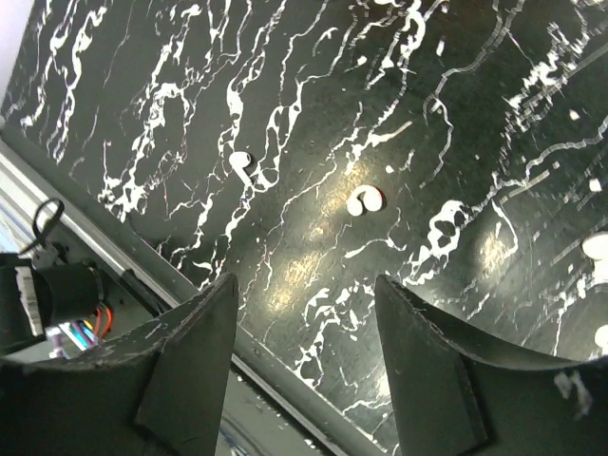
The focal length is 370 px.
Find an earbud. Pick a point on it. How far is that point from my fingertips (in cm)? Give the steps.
Where the fingertips would meet: at (303, 280), depth: about 14.9 cm
Earbud: at (370, 201), depth: about 29.2 cm
Ahead = object depth - fingertip depth = 29.2 - 14.9 = 14.3 cm
Right of the fingertips: about 5.1 cm
Down from the fingertips: about -4.3 cm
Straight-line distance = sqrt(ahead^2 + right^2 + down^2) = sqrt(14.3^2 + 5.1^2 + (-4.3)^2) = 15.8 cm
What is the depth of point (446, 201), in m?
0.278
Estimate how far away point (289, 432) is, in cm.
34.0
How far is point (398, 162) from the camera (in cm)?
29.0
